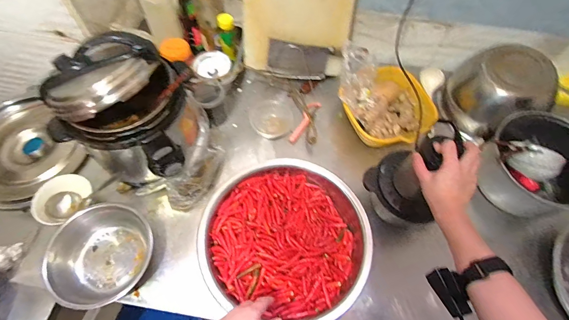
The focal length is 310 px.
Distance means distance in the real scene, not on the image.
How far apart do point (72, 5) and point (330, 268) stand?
75.5cm

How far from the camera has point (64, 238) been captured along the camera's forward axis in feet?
1.98

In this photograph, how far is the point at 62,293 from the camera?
1.850 feet

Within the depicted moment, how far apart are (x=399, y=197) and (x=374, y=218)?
9.5 centimetres

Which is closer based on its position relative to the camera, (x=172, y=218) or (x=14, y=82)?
(x=172, y=218)

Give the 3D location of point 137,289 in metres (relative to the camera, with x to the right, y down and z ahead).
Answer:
(-0.285, 0.252, 0.609)

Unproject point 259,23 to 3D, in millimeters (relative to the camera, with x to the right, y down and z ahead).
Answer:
(-57, -317, 729)

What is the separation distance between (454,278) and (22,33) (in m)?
1.06

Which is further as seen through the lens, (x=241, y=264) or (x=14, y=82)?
(x=14, y=82)

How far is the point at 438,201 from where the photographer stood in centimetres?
48.5

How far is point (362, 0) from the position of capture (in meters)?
0.76

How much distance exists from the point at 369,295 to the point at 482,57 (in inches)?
21.95

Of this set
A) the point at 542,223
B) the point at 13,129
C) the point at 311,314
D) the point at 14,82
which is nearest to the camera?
the point at 311,314

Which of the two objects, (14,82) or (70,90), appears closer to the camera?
(70,90)

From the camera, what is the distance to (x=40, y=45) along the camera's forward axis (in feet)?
2.56

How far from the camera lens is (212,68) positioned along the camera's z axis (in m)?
0.82

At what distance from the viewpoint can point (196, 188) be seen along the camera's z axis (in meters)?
0.66

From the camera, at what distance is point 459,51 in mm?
780

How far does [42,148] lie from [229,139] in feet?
1.49

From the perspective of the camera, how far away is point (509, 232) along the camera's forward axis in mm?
641

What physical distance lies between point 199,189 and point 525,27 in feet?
2.61

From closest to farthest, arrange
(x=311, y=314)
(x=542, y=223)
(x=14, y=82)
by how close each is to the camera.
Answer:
(x=311, y=314), (x=542, y=223), (x=14, y=82)

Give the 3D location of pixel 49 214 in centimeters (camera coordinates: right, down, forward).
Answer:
(-47.5, 11.1, 63.4)
